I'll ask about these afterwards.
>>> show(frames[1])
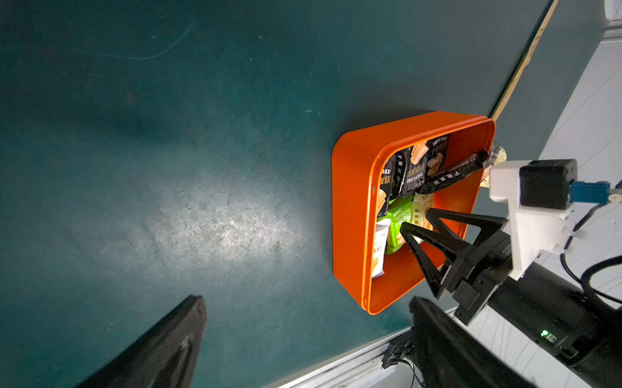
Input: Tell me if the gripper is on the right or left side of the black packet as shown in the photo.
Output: Left.
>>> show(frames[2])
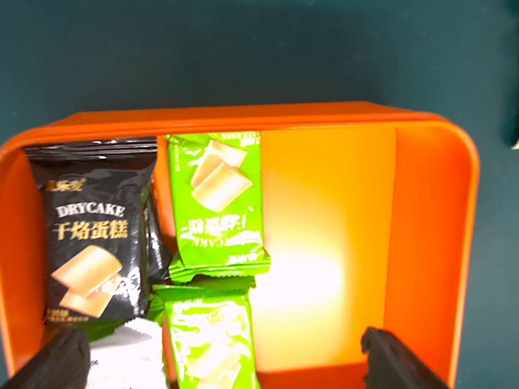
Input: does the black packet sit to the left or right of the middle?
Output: Left.
